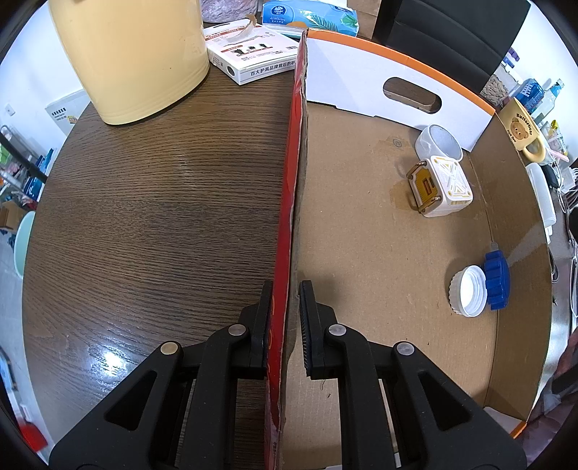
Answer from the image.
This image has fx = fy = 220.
1. Between pixel (102, 220) and pixel (332, 344), how far is it? Answer in cm.
I get 17.6 centimetres.
2. How far back from the lens is pixel (331, 106)? Answer in cm.
Approximately 18.0 centimetres.
3. What's the depth of pixel (102, 220) in this frame? Answer in cm.
It's 13.0 centimetres away.
4. Is pixel (332, 344) or pixel (159, 180) the nearer one?
The nearer one is pixel (332, 344).
